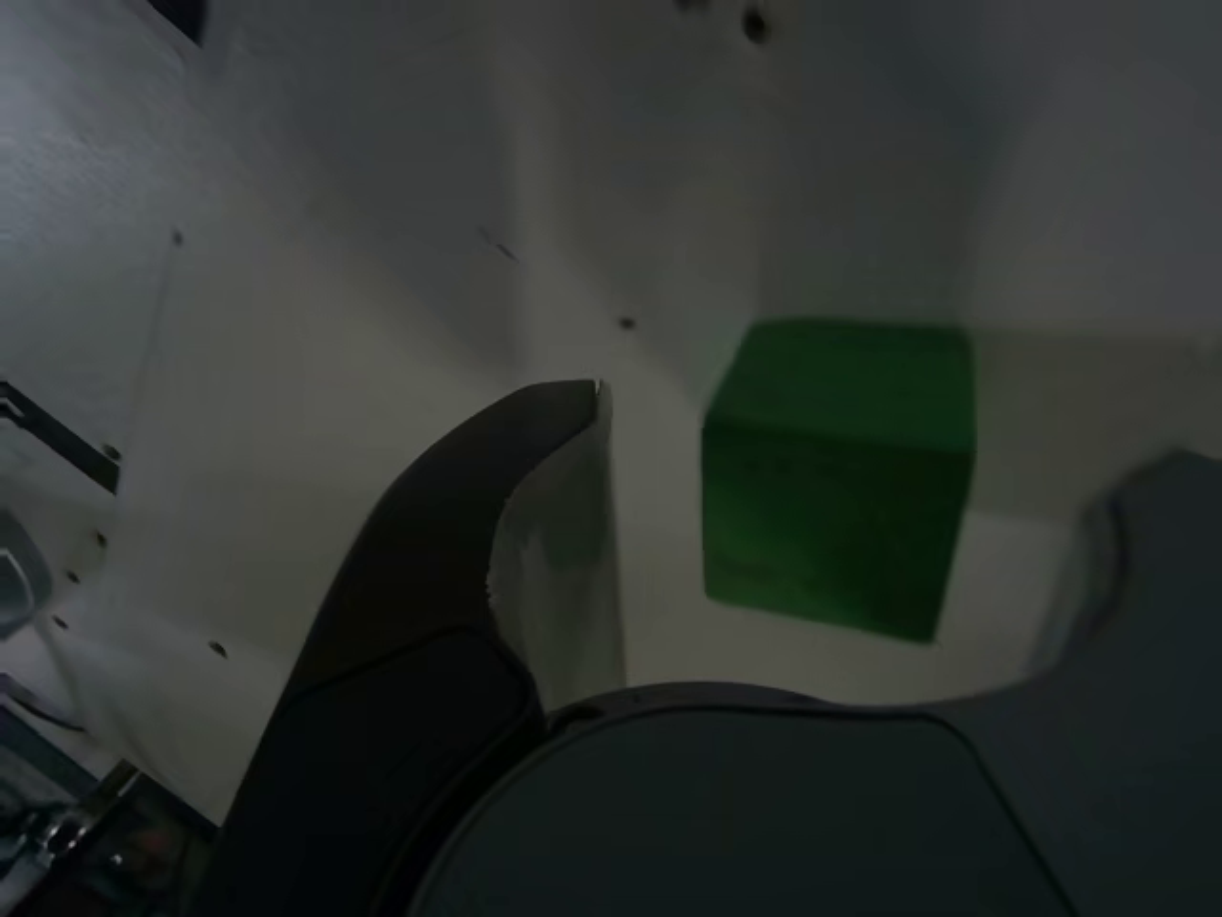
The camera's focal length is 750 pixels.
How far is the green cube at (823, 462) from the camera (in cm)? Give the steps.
Physical size ≈ 3.7 cm
Edge pixels: (704, 439), (968, 492)
Size in pixels = √((968 − 704)² + (492 − 439)²) = 269 px
Depth = focal length × physical size ÷ size in pixels = 750 × 3.7 ÷ 269 = 10.3 cm
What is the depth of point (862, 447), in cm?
10.2
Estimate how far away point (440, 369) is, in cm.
18.4
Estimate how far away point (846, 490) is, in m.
0.105
